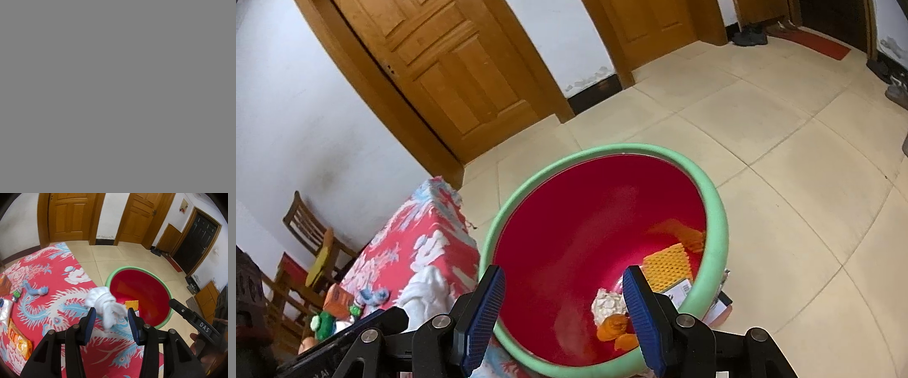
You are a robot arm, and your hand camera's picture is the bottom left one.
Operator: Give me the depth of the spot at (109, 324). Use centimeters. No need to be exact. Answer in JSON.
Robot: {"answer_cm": 13}
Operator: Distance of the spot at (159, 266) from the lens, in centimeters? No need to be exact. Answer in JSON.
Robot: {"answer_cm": 153}
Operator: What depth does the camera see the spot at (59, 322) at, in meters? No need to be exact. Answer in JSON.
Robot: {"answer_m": 0.14}
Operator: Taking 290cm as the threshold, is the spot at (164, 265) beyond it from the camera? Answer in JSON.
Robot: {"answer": false}
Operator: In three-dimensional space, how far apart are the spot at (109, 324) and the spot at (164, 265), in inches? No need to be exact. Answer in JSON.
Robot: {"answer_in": 77}
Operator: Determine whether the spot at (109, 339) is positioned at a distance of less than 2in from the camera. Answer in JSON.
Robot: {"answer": false}
